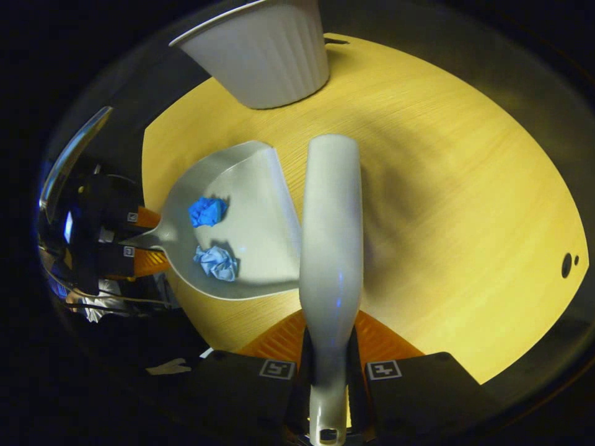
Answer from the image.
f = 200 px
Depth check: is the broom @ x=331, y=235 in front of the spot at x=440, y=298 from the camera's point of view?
yes

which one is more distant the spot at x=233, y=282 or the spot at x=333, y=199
the spot at x=233, y=282

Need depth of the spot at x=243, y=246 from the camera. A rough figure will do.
around 8 inches

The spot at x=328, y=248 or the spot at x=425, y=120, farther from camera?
the spot at x=425, y=120

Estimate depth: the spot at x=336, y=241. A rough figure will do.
around 4 inches

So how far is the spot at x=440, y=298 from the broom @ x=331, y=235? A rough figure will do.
around 6 inches

